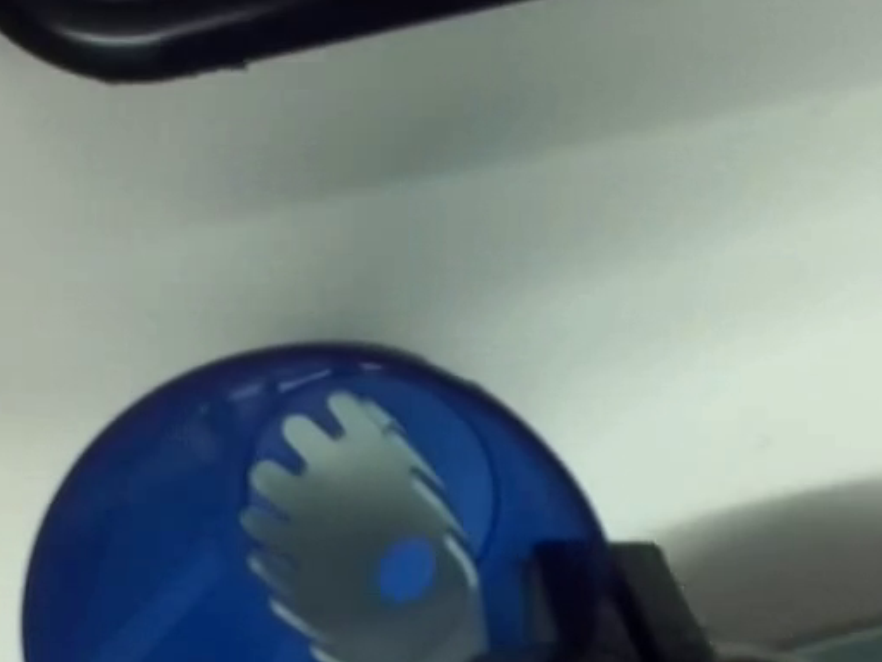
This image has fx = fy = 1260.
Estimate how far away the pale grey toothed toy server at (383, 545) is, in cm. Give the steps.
Physical size ≈ 3.2 cm
Edges: (270, 604), (451, 511)
Apparent size = sqrt((451 - 270)^2 + (604 - 511)^2) = 203 px
Distance = focal length * physical size / apparent size = 1260 * 3.2 / 203 = 19.9 cm
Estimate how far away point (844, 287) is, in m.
0.243
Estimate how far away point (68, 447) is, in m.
0.262
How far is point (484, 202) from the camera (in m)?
0.243
